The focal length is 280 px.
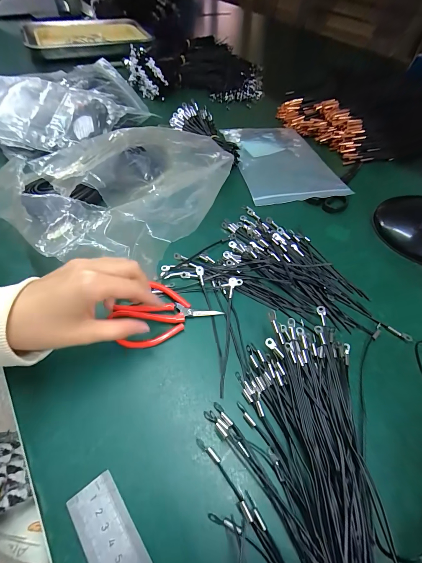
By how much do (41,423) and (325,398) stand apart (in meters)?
0.237

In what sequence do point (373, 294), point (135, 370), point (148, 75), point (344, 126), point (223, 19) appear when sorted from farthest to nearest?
1. point (223, 19)
2. point (148, 75)
3. point (344, 126)
4. point (373, 294)
5. point (135, 370)

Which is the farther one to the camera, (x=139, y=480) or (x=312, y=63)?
(x=312, y=63)

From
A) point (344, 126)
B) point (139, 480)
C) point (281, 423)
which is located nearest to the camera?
point (139, 480)

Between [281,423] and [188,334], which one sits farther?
[188,334]

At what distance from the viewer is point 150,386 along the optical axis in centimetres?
25.1

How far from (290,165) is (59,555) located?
528mm

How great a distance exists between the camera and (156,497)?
20.3 cm

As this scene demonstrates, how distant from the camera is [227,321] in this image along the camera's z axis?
0.289 metres

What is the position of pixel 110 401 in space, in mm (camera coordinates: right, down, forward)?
(-89, 106, 243)

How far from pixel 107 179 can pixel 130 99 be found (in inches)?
14.20

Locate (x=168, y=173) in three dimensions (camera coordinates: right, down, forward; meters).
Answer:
(-0.069, -0.173, 0.441)

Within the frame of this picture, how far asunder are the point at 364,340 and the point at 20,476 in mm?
382

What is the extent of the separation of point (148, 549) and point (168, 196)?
0.326m

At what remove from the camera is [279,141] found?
1.683 ft

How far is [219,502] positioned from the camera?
0.659 ft

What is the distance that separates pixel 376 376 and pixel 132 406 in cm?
22.9

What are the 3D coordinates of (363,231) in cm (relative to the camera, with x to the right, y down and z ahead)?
(21.5, -7.1, 38.9)

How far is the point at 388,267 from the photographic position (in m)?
0.355

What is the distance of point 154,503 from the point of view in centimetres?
20.1

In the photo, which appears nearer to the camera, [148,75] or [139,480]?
[139,480]

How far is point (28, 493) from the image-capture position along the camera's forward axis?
0.939ft

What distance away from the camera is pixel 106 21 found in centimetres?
87.9
